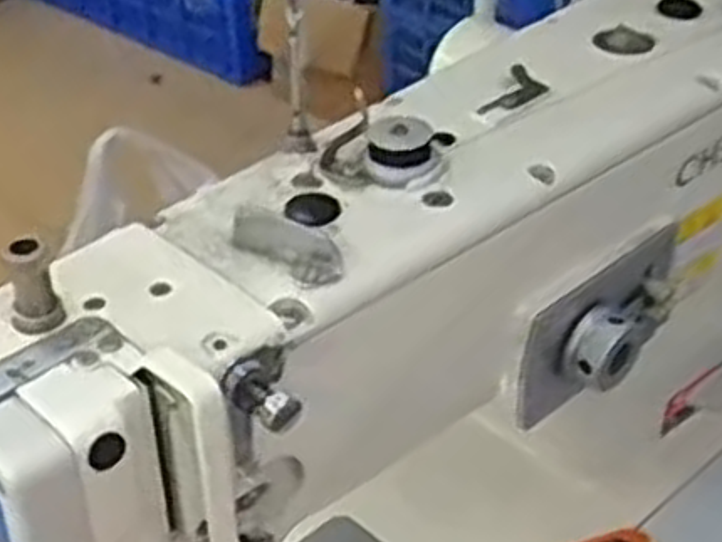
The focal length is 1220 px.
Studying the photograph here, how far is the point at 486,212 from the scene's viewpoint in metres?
0.476

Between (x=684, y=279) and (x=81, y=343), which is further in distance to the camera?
(x=684, y=279)

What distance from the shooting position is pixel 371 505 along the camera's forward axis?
25.98 inches

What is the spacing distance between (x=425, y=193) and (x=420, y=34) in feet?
5.893

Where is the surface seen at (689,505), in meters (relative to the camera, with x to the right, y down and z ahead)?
(0.177, 0.127, 0.656)

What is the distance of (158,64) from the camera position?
2.744 m

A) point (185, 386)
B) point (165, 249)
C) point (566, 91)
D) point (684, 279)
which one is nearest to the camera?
point (185, 386)

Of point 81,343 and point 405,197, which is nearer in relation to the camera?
point 81,343

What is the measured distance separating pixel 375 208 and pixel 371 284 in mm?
39

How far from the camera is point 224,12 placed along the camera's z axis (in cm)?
267.9

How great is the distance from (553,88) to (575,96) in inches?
0.42

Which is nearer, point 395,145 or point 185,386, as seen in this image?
point 185,386

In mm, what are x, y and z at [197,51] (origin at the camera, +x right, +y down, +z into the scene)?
(-374, -499, 2814)

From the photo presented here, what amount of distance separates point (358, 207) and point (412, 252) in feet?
0.090

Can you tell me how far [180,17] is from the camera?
9.038ft

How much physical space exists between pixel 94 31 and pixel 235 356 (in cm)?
260.3

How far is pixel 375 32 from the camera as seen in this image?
2.279 metres

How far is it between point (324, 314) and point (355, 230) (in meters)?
0.044

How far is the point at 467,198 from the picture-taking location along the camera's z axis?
1.544 feet

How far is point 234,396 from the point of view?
39.7 cm

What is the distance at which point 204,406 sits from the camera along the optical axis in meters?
0.367

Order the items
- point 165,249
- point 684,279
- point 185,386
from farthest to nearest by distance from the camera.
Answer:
1. point 684,279
2. point 165,249
3. point 185,386

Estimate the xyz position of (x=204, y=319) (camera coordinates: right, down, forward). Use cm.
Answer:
(-5.3, 1.6, 40.8)
